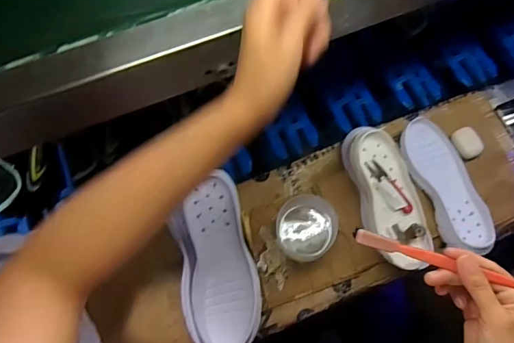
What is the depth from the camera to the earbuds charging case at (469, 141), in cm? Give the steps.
Edges: (458, 128), (477, 157)
Actual size across the view ≈ 6.3 cm
Size in the image = √((477 - 458)² + (157 - 128)²) = 35 px
Focal length ≈ 400 px
Depth = focal length × actual size / size in the image = 400 × 6.3 / 35 = 72.0 cm
